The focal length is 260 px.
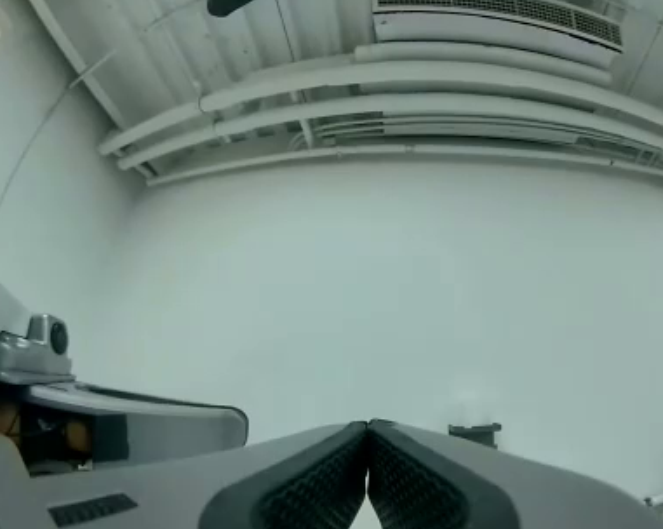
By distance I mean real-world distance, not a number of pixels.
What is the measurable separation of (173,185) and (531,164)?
2475 millimetres

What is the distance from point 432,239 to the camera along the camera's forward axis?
3.841 ft

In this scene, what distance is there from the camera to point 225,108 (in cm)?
139.4

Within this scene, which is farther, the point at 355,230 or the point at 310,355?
the point at 355,230

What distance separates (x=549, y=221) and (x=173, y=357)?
79.08 inches

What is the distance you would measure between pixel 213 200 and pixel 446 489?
1.845m

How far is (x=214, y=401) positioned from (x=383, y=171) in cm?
144.0

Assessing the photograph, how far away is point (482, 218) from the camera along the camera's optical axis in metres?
1.172

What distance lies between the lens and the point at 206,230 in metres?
1.529

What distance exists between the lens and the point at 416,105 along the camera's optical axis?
1.168 meters

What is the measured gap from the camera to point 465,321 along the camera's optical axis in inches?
37.38

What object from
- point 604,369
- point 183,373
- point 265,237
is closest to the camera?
point 604,369

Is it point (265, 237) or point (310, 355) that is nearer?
point (310, 355)

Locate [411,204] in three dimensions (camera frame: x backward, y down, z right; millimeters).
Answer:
(-1300, -315, 406)

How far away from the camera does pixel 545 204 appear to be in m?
1.135

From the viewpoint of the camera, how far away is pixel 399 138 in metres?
1.465

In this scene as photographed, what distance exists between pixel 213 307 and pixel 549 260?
163.4cm

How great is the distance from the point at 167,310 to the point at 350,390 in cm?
104.4

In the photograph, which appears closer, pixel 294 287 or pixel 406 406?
pixel 406 406

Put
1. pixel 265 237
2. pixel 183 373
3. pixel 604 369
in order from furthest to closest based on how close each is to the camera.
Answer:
pixel 265 237 > pixel 183 373 > pixel 604 369

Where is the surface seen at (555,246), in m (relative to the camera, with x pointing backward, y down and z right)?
(-1.007, -0.109, 1.083)

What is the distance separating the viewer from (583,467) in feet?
1.770

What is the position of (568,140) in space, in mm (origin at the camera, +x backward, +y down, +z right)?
(-1181, -826, 1442)
